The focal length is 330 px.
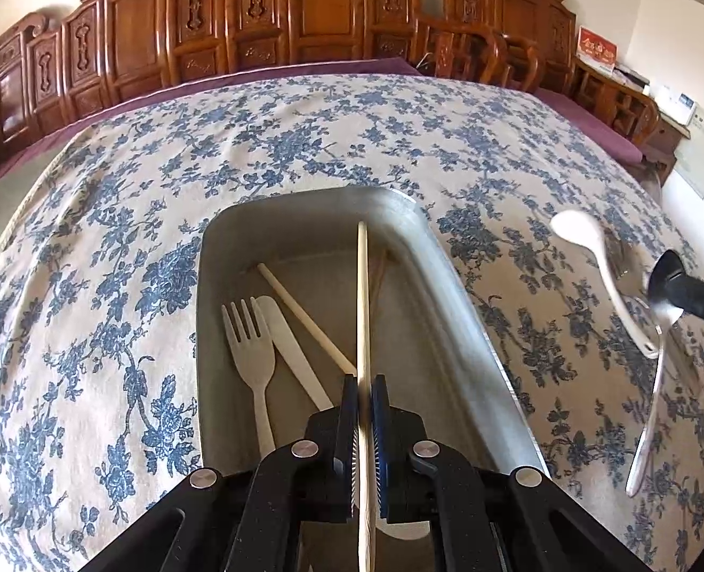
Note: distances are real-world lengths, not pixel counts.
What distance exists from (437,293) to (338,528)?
132 millimetres

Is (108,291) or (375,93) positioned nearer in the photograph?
(108,291)

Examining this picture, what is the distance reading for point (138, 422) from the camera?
0.485 ft

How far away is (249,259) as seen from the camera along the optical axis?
0.205 meters

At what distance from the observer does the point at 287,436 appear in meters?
0.150

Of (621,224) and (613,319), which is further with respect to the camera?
(621,224)

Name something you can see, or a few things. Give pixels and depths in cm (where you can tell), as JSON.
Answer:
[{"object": "pale knife", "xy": [290, 345], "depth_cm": 17.6}, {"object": "pale fork", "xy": [251, 335], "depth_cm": 17.5}, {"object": "grey bin", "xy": [472, 314], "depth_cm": 14.0}, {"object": "wooden chopstick", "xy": [362, 314]}]

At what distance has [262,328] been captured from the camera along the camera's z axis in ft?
0.583

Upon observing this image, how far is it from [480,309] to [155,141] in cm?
43.7

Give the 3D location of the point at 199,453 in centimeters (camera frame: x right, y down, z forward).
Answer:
(-8.1, 8.6, 14.2)

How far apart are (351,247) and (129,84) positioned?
127.8 cm

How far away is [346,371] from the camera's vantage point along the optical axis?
17.0 centimetres

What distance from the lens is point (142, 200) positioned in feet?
0.878

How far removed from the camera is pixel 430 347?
18.8cm

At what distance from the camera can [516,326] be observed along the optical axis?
0.199 metres

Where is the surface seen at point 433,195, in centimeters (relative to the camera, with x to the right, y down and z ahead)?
(7.3, -8.3, 28.2)

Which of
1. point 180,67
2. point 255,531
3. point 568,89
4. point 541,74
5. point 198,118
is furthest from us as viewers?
point 568,89

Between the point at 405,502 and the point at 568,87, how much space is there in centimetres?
174.3
